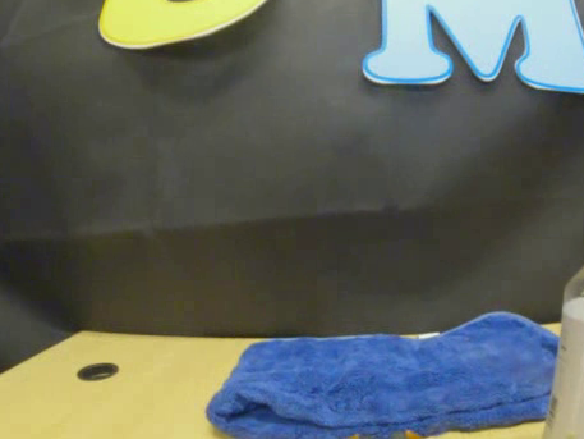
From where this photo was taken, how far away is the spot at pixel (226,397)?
Maybe 334 millimetres.
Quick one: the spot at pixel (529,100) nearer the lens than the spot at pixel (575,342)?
nope
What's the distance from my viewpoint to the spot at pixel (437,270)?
The camera is 545 millimetres from the spot at pixel (437,270).
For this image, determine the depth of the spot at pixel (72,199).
It's 604 millimetres away.
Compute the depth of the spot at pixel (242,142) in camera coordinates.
I'd estimate 574 millimetres.
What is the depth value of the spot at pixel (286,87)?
565 millimetres or so.
